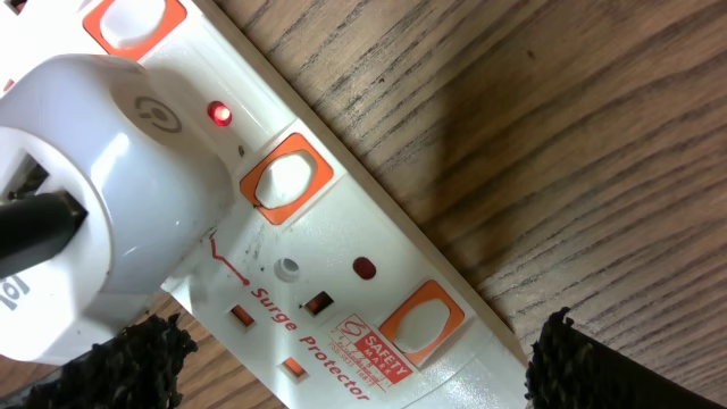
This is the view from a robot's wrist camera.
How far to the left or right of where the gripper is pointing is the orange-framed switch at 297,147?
Left 1.7 cm
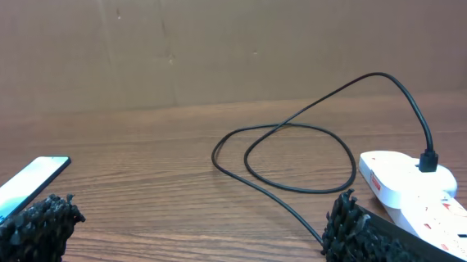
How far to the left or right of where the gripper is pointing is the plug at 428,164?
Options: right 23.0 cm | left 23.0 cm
right 23.0 cm
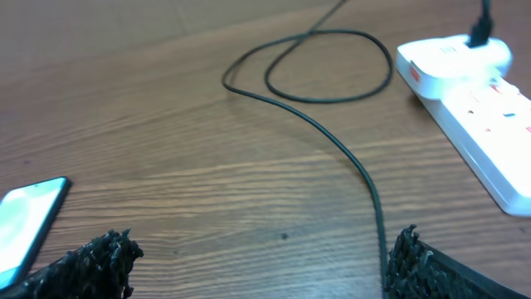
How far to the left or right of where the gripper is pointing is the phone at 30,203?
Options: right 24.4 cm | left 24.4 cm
left 24.4 cm
